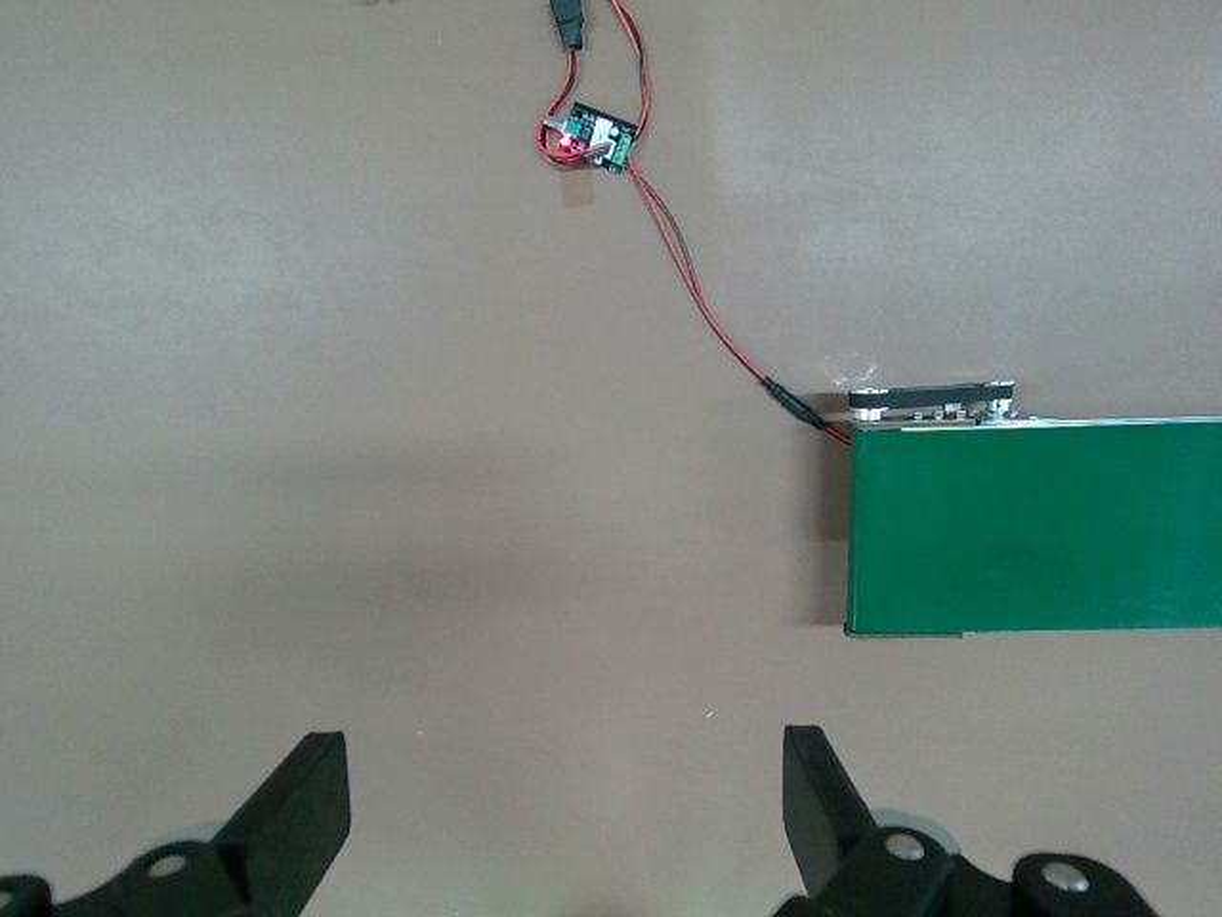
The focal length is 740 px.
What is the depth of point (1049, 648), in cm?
59.9
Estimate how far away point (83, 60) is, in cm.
54.3
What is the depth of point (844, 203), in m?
0.538
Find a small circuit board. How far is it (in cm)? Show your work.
Location: (592, 128)
Endpoints: (566, 126), (629, 150)
Size in the image = √((629 − 566)² + (150 − 126)²) = 67 px
Actual size ≈ 4.7 cm
Distance = focal length × actual size / size in the image = 740 × 4.7 / 67 = 51.9 cm
